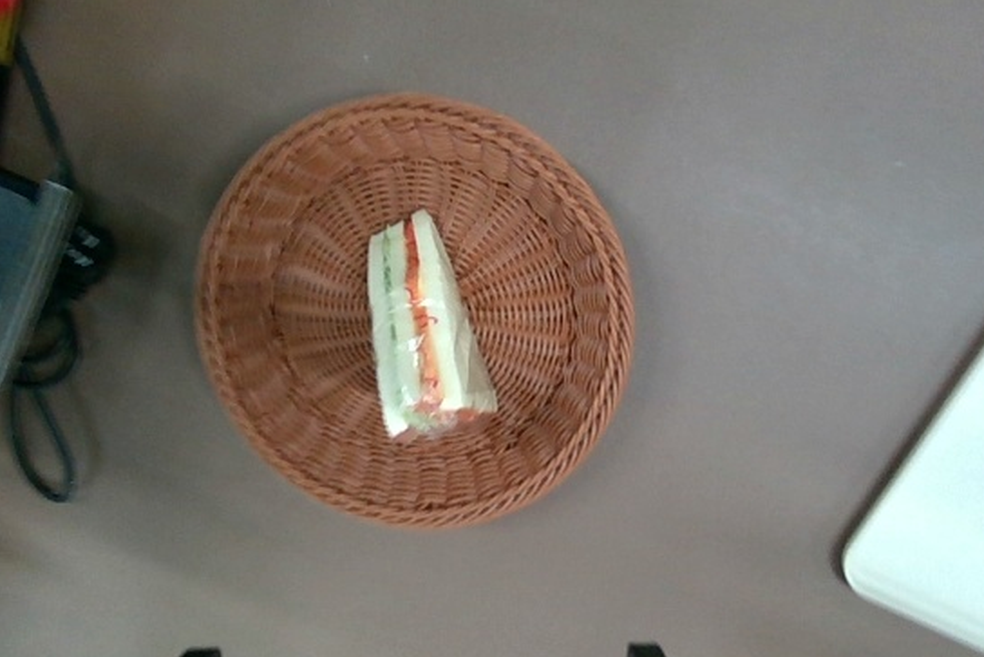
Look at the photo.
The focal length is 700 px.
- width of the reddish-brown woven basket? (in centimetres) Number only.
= 29.7
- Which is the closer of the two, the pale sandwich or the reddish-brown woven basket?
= pale sandwich
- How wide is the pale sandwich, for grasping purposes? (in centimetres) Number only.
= 6.2
